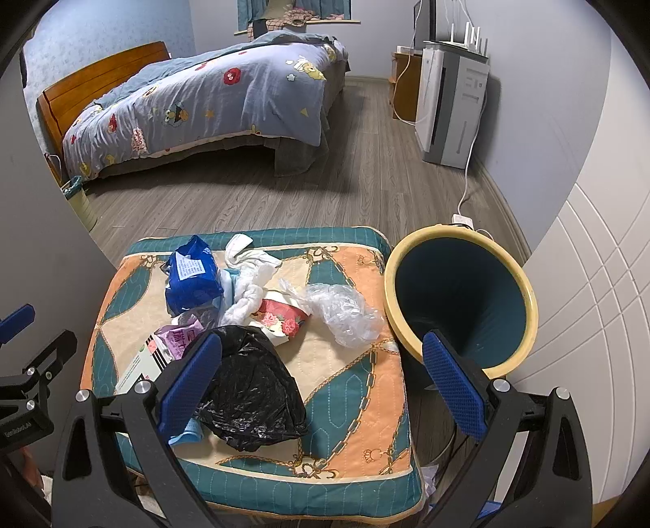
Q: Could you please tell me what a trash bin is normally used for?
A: It is normally used for holding rubbish until it is thrown out.
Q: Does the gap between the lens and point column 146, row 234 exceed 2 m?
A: No
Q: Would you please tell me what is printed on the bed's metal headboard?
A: The headboard is wooden and looks plain.
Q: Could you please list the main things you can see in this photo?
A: There is a bed, a patterned cushioned surface with bags and wrappers on it, a round bin, a small grey cabinet-like appliance, a router with antennas, and black and blue grippers.
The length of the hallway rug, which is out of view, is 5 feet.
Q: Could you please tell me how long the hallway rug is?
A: The hallway rug is 5 feet long.
